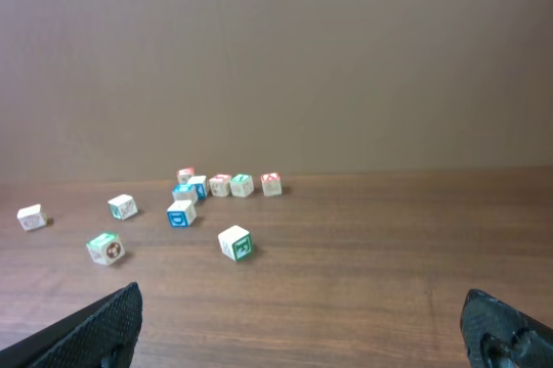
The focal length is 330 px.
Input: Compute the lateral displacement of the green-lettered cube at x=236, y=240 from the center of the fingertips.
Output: Left 8.4 cm
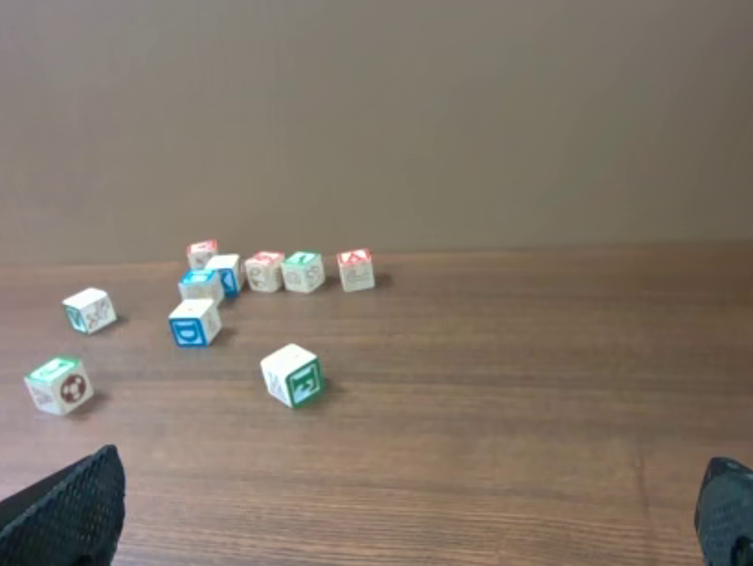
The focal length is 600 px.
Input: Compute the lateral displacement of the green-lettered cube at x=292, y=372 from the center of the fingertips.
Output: Left 8.4 cm
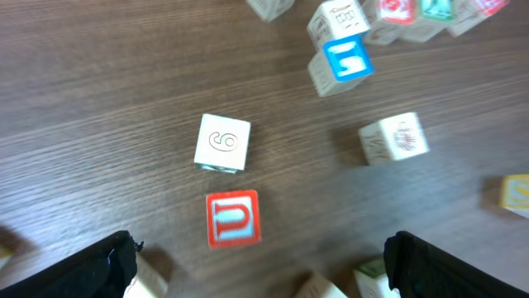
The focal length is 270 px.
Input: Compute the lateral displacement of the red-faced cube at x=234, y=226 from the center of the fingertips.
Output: Left 1.7 cm
